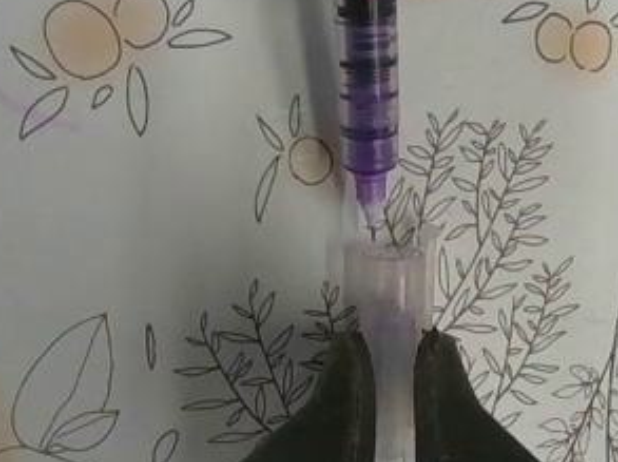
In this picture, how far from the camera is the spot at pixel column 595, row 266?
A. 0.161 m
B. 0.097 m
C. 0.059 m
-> A.
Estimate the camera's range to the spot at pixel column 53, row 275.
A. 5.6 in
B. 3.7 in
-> A.
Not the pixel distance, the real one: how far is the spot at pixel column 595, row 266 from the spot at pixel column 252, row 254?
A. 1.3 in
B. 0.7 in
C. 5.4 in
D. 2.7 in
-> D.
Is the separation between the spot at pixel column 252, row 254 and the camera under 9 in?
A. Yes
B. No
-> A.
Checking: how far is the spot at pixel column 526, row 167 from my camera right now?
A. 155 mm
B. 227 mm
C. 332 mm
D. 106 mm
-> A.
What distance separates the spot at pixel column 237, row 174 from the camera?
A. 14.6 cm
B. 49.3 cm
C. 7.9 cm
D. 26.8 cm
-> A.
